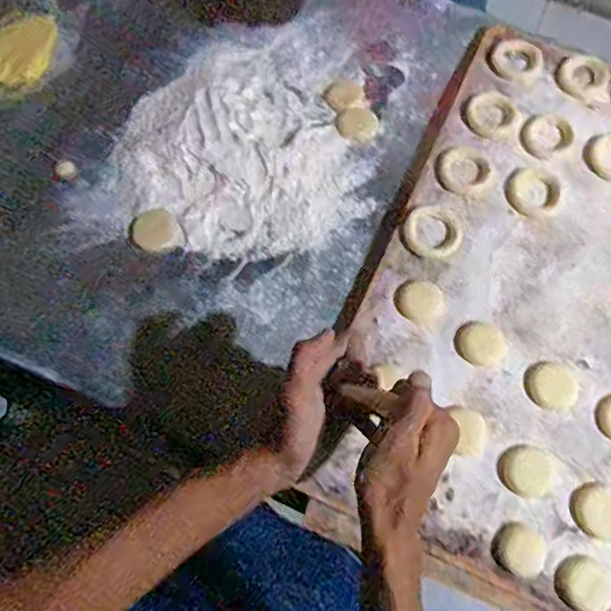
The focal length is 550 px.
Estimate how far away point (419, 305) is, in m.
0.569
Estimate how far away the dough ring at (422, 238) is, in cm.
59.6
